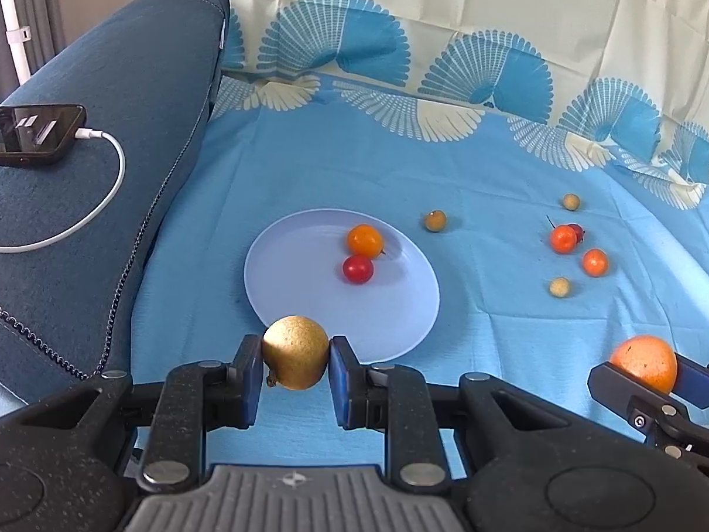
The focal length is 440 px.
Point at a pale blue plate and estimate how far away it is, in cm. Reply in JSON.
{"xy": [304, 295], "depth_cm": 42.1}
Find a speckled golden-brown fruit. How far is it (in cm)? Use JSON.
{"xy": [295, 360], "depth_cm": 13.4}
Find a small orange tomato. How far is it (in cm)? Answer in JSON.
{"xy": [364, 240], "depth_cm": 45.1}
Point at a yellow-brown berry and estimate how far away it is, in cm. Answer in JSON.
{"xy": [436, 220], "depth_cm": 51.0}
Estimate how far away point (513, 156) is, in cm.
64.2
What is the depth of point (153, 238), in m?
0.437
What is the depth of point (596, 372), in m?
0.153
